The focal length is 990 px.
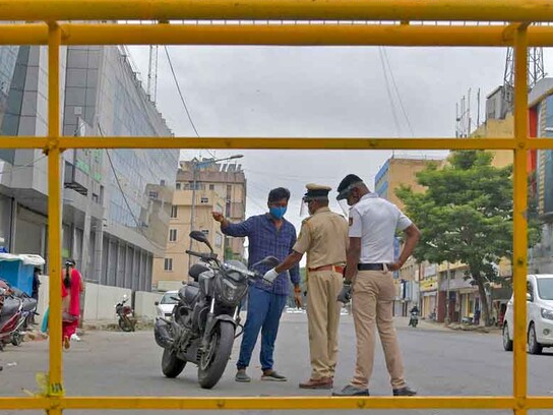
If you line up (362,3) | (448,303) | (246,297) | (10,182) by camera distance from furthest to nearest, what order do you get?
1. (448,303)
2. (10,182)
3. (246,297)
4. (362,3)

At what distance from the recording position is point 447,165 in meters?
50.6

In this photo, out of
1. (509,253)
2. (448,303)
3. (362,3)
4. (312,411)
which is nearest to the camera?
(362,3)

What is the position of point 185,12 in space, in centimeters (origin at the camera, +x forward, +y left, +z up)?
(369, 34, 73)

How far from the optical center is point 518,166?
3.86m

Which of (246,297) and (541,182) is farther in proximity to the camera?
(541,182)

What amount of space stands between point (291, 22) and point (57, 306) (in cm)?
155

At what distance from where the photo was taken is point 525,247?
382 centimetres

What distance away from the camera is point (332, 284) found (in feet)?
29.3

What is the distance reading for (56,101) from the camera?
12.6ft

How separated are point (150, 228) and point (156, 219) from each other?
5.42ft

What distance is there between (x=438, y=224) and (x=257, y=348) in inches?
1166

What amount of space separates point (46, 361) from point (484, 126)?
50840 mm

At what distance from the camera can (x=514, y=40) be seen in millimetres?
4038

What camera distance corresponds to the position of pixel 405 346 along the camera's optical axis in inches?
751

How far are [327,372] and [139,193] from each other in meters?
57.9

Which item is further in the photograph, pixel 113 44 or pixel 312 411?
pixel 312 411

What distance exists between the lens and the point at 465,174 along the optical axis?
151 ft

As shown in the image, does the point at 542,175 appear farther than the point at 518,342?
Yes

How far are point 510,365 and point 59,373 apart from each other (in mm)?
10223

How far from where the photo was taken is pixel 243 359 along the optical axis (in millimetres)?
9600

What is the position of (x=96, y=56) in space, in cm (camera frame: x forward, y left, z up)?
(4646, 847, 709)

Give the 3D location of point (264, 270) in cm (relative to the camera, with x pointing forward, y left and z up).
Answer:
(958, 11, -61)
